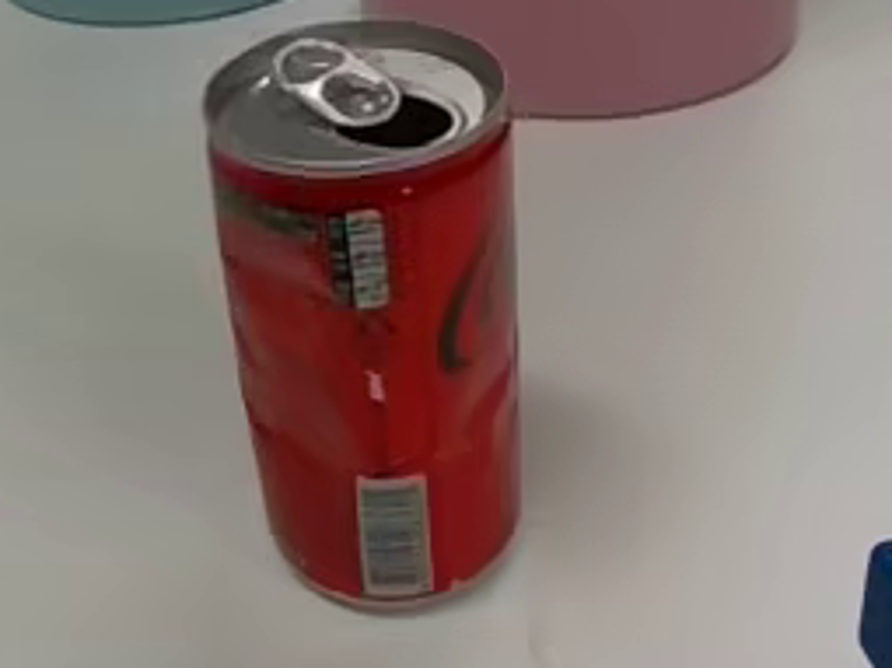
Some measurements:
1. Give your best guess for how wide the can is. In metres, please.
0.052
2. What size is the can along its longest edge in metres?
0.112
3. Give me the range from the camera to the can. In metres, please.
0.227
